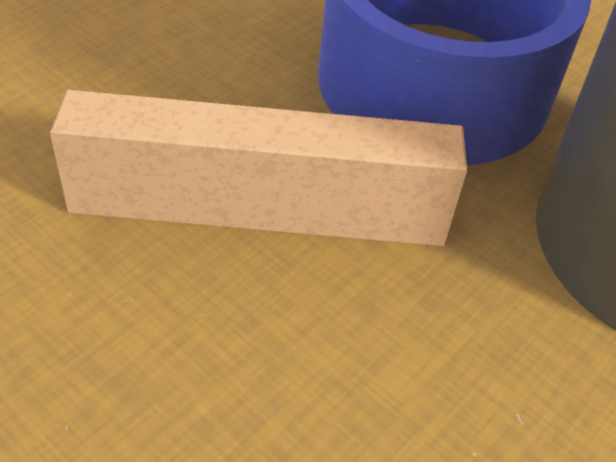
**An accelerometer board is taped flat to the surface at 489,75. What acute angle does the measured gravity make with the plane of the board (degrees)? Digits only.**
0

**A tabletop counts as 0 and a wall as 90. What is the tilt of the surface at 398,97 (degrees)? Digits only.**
90

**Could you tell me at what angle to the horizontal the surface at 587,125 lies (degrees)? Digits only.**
89

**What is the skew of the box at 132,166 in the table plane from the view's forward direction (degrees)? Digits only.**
89

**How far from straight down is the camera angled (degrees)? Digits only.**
41

